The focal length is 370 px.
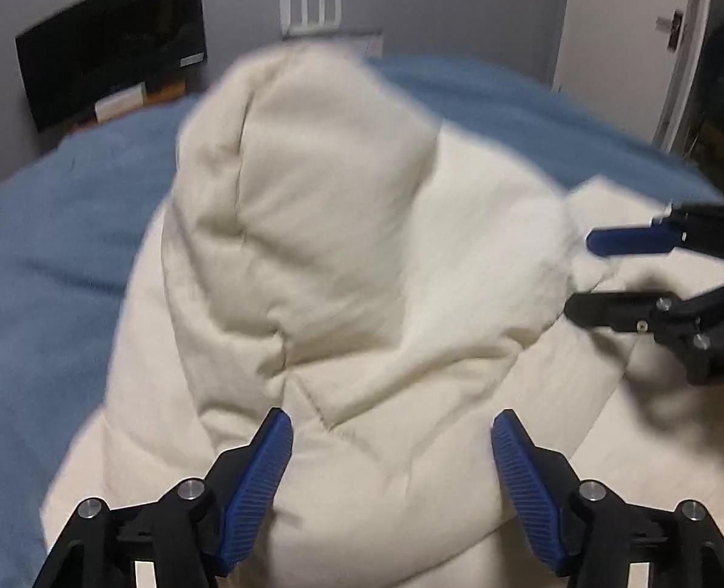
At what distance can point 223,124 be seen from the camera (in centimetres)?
12.3

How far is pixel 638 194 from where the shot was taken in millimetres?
303

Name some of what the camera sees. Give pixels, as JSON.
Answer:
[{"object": "blue bed", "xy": [11, 303]}]

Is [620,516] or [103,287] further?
[103,287]

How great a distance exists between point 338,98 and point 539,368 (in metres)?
0.139

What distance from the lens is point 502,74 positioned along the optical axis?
558mm

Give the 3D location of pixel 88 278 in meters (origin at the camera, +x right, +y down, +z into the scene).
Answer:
(-0.213, -0.016, 0.237)

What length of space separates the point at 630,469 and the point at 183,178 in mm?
229

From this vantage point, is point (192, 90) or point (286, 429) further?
point (192, 90)

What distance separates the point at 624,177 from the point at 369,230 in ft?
1.163

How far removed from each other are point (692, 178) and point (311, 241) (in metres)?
0.521

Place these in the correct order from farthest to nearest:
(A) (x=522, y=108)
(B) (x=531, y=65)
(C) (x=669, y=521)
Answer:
(B) (x=531, y=65) > (A) (x=522, y=108) > (C) (x=669, y=521)

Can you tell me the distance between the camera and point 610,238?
0.183 meters

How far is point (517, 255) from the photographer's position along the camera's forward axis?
165 millimetres

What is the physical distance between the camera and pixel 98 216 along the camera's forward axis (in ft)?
0.991

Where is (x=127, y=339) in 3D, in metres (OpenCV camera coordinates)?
(-0.108, 0.018, 0.148)

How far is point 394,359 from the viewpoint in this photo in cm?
13.6

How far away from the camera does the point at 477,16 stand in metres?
1.434
